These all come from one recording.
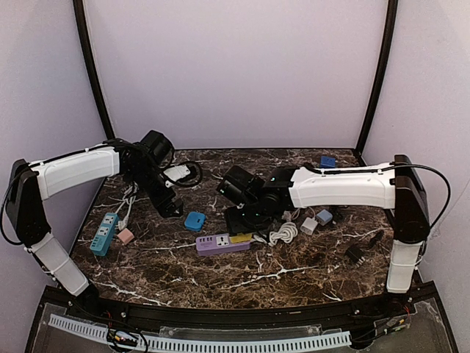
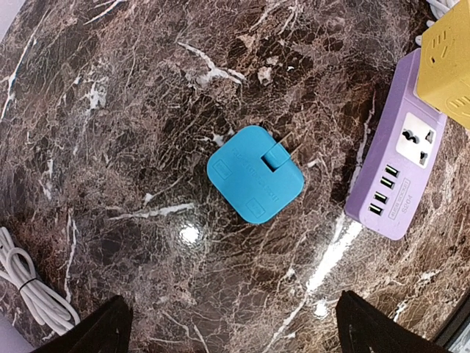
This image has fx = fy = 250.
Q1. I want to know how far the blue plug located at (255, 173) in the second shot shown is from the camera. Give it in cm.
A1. 18.6 cm

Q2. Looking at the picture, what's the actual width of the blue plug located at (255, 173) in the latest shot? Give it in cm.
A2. 5.8 cm

